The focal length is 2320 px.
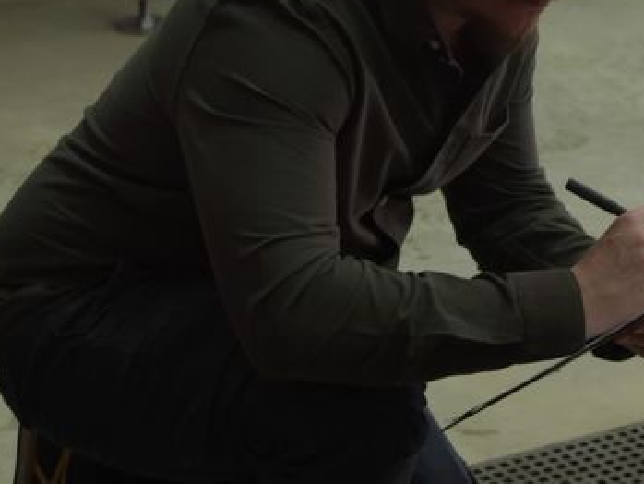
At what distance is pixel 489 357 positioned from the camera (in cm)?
189

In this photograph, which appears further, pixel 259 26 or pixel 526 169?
pixel 526 169

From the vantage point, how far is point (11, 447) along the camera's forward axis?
2.69m

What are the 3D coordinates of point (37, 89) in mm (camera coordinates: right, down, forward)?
(-457, -246, 3781)

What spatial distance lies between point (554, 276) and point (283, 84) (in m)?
0.28

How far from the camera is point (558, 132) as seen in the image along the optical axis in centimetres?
365

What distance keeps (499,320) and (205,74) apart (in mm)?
310

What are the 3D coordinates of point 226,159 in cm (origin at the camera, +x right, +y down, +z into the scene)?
(-7, -6, 183)

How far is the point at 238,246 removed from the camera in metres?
1.84

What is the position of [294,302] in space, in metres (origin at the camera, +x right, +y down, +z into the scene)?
(-0.02, 0.05, 1.84)

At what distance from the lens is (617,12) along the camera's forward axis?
14.0 feet

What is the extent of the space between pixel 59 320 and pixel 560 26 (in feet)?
7.38

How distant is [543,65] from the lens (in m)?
3.93

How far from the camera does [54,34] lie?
404 cm

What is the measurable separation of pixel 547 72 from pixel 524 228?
176cm

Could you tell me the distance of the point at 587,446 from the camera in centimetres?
272

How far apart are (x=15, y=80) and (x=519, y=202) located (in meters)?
1.77

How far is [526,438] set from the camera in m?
2.74

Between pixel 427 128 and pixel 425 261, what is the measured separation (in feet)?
4.01
